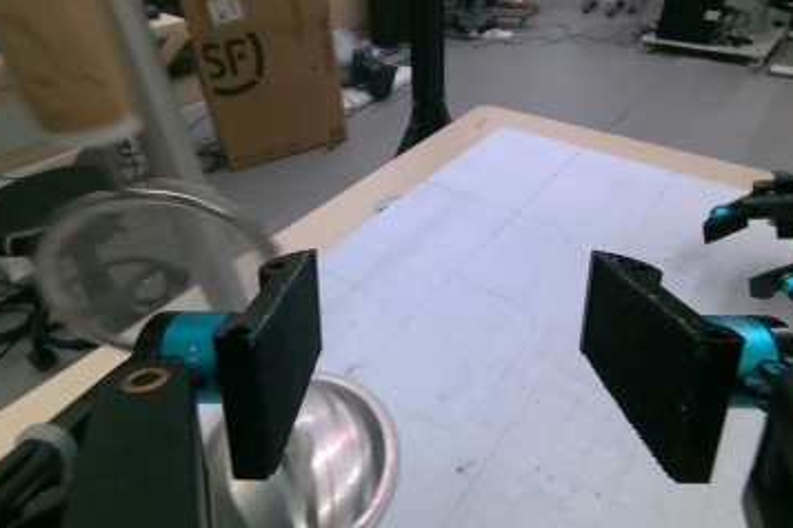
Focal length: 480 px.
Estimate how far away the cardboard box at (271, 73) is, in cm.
183.3
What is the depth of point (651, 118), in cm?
227.0
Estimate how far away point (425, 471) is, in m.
0.33
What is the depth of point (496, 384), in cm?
37.8
